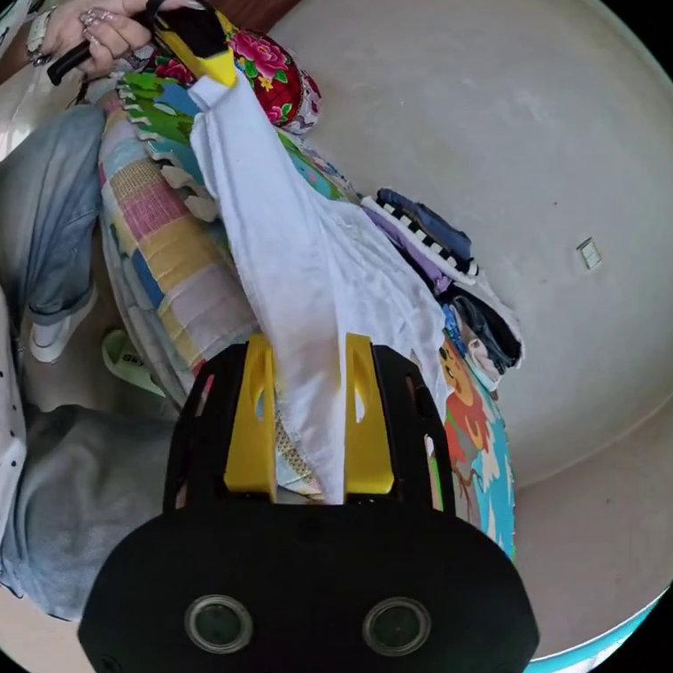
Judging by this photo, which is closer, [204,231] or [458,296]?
[204,231]

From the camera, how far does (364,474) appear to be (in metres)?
0.062

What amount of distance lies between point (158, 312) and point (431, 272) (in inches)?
29.64

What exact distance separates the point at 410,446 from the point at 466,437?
0.422m

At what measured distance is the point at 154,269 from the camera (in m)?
0.217

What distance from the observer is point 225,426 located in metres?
0.069

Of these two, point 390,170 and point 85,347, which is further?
point 390,170

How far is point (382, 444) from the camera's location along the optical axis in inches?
2.74

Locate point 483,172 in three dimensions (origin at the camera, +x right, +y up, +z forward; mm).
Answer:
(643, 687, 828)

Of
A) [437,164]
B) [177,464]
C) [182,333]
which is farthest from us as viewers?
[437,164]

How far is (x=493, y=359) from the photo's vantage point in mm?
750

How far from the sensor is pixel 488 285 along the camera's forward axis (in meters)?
0.902

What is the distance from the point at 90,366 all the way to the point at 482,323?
1.167 metres

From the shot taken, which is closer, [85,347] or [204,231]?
[204,231]

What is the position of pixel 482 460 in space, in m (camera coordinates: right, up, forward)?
(0.291, -0.238, 0.410)

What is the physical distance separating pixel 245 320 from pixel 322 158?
124.0 centimetres

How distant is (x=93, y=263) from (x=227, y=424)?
2.503 ft

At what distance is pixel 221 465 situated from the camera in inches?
2.32

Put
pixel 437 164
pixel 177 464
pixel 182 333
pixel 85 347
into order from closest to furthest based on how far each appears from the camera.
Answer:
pixel 177 464, pixel 182 333, pixel 85 347, pixel 437 164

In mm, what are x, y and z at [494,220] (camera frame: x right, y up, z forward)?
(684, 482, 883)

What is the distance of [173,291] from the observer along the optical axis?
0.712 feet

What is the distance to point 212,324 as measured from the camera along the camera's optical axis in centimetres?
21.8

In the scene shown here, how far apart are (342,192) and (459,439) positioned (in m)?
0.884
